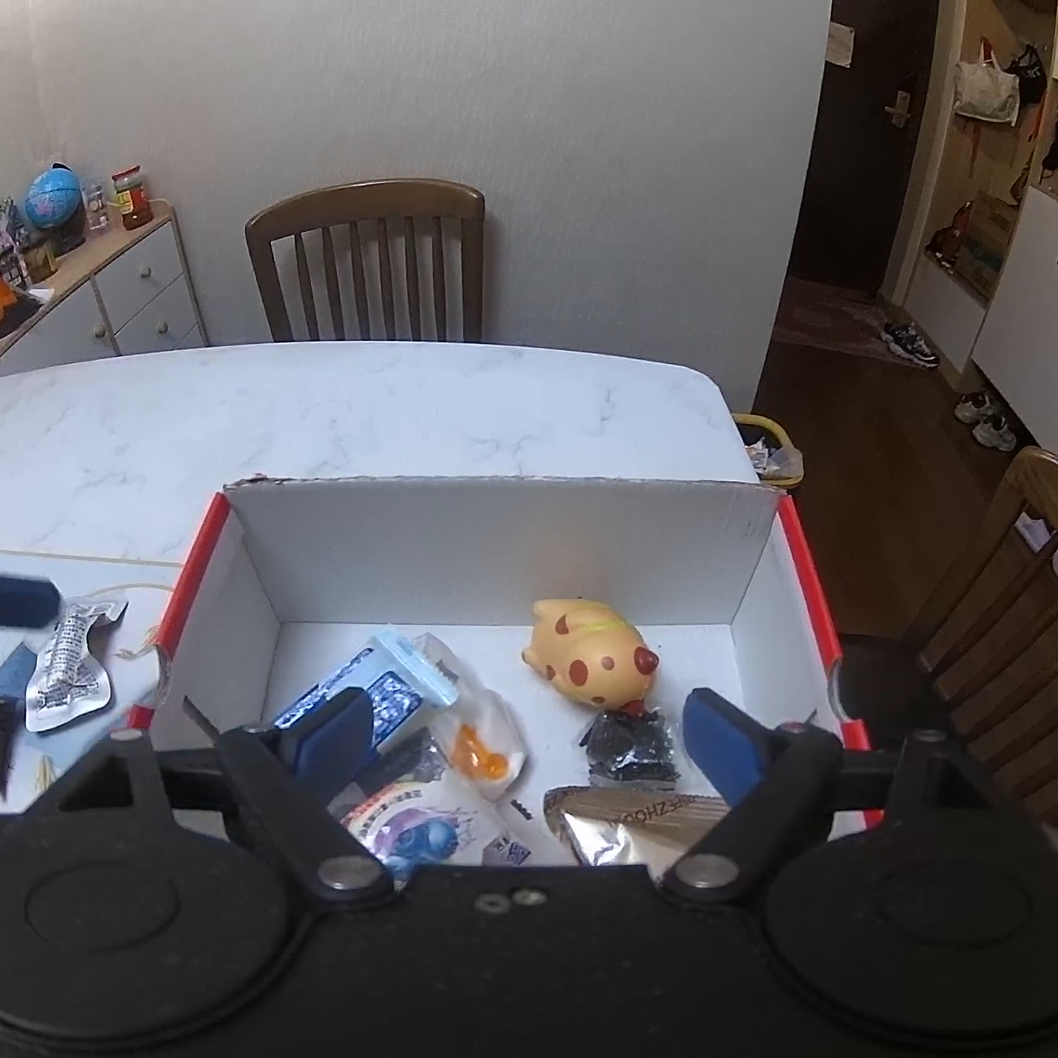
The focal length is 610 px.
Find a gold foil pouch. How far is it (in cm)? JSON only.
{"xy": [626, 823], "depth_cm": 22.7}
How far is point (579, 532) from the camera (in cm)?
29.1
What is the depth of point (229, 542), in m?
0.269
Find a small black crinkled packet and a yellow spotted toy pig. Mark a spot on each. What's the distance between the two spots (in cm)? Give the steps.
Small black crinkled packet: at (630, 745), depth ≈ 26.7 cm
Yellow spotted toy pig: at (592, 655), depth ≈ 26.9 cm
Offset across the image ≈ 4.6 cm
Depth offset = 26.9 - 26.7 = 0.2 cm
Straight-line distance = √(offset across the image² + depth offset²) = √(4.6² + 0.2²) = 4.6 cm
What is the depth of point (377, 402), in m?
0.495
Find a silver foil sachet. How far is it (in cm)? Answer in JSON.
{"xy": [68, 664], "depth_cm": 29.7}
